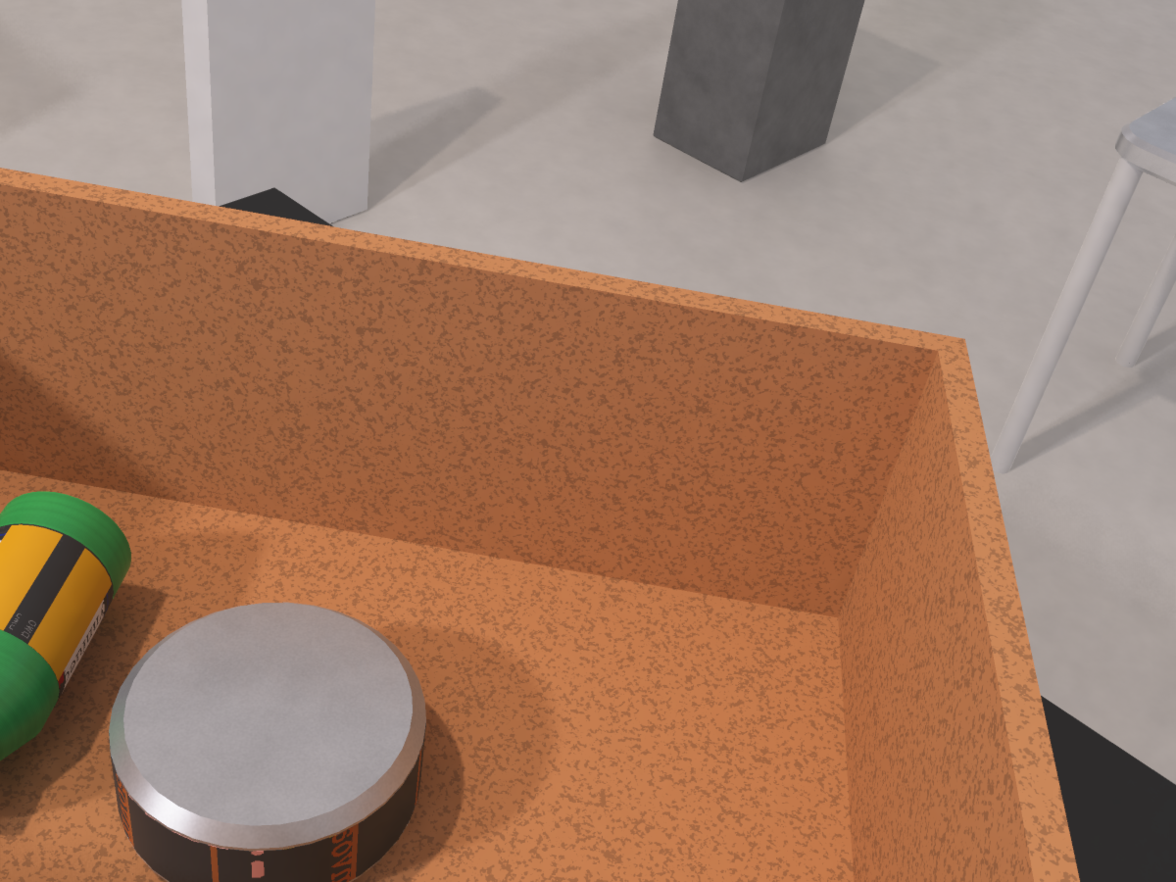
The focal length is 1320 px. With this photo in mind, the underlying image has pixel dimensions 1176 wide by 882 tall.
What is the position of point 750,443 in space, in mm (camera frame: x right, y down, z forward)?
(52, 1, 426)

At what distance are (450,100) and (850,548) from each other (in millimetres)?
1953

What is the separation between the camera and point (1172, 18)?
3158 millimetres

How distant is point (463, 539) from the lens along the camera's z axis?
0.466 meters

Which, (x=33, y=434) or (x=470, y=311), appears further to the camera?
(x=33, y=434)

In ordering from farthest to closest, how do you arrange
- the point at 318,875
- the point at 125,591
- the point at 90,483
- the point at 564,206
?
the point at 564,206, the point at 90,483, the point at 125,591, the point at 318,875

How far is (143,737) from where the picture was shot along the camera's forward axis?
0.349m

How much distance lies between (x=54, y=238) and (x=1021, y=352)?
168.8cm

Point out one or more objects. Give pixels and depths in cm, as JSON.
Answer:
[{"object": "can", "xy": [268, 747], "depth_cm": 35.2}]

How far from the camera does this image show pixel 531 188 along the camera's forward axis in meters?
2.070

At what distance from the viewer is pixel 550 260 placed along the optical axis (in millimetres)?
1913

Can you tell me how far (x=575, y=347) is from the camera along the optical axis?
41.0cm

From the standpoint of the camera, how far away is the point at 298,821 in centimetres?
33.6

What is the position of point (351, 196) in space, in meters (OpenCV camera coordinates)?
(-0.341, -0.352, 1.905)

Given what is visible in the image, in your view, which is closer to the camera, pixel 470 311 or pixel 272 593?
pixel 470 311

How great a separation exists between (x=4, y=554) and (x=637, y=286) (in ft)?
0.660

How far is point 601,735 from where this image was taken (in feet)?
1.360

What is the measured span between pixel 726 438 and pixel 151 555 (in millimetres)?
198
